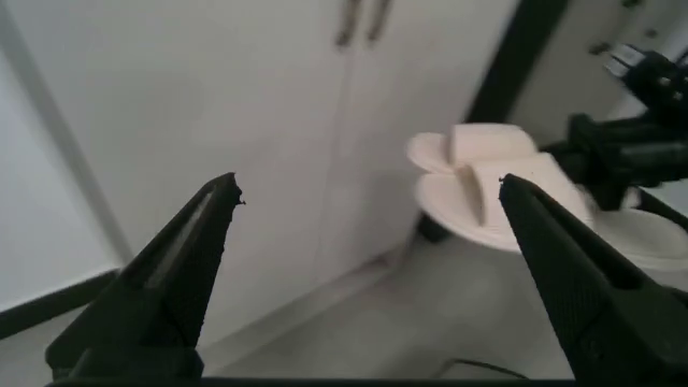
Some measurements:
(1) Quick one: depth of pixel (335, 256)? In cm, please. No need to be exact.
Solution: 51 cm
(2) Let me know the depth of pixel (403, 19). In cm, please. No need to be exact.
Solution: 32 cm
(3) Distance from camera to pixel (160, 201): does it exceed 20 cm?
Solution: Yes
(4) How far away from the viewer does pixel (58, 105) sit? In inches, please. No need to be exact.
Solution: 7 in
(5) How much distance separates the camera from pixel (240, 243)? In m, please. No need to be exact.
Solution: 0.35 m
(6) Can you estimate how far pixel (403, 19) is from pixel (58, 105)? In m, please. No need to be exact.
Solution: 0.28 m
